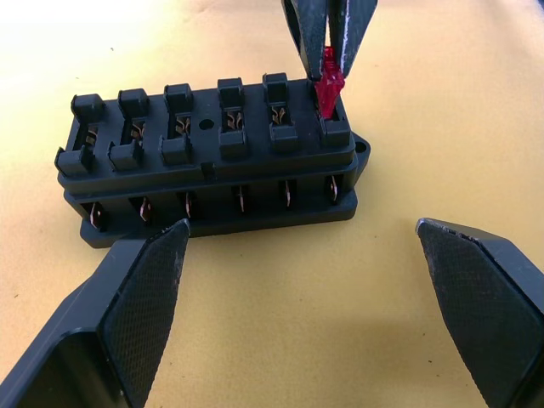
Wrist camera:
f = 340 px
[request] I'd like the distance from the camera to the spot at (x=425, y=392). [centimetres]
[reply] I'd say 8 centimetres.
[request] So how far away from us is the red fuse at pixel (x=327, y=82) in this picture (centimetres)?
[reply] 9 centimetres from the camera.
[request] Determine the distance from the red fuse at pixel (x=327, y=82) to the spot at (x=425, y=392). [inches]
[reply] I get 3 inches.
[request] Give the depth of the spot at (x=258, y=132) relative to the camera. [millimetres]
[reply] Its depth is about 102 millimetres.
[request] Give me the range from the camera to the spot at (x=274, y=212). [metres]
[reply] The camera is 0.11 metres from the spot at (x=274, y=212).
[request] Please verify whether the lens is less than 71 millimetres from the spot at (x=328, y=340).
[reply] no
